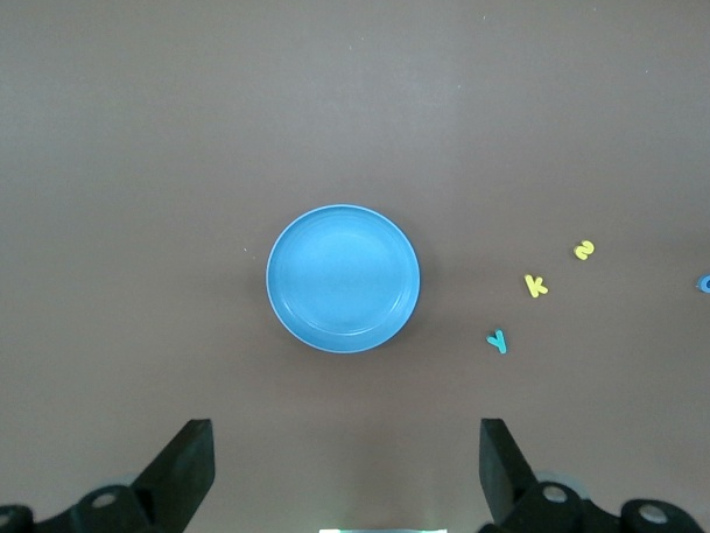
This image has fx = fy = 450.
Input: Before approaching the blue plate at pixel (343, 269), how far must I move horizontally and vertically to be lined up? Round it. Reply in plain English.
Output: The offset is 3 cm to the left and 1 cm up.
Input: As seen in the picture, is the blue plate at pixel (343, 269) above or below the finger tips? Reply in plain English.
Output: The blue plate at pixel (343, 269) appears above the finger tips in the picture.
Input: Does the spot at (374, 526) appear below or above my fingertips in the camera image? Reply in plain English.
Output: In the camera image, the spot at (374, 526) is below the fingertips.
